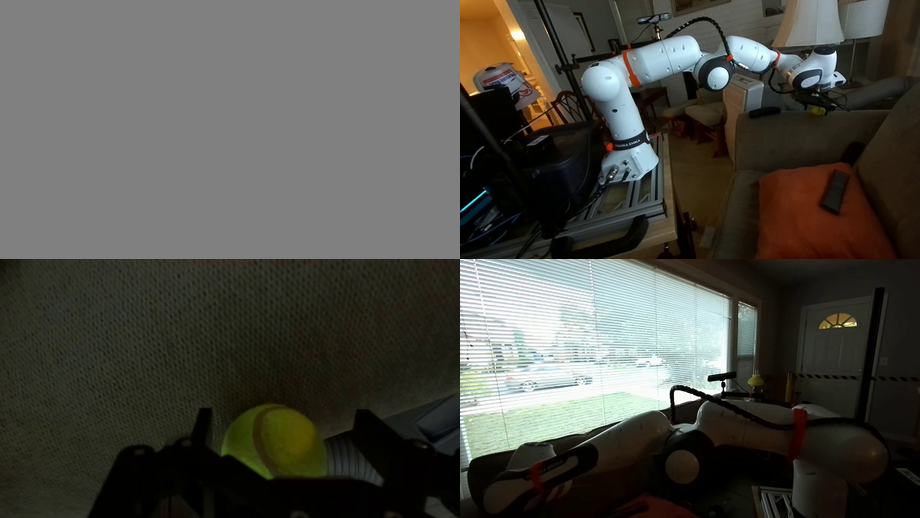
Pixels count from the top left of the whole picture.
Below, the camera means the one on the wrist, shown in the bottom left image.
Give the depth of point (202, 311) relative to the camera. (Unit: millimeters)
Approximately 144 millimeters.
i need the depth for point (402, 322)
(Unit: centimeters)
15.2 centimeters from the camera.
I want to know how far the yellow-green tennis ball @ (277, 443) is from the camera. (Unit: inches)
Its depth is about 5.5 inches.
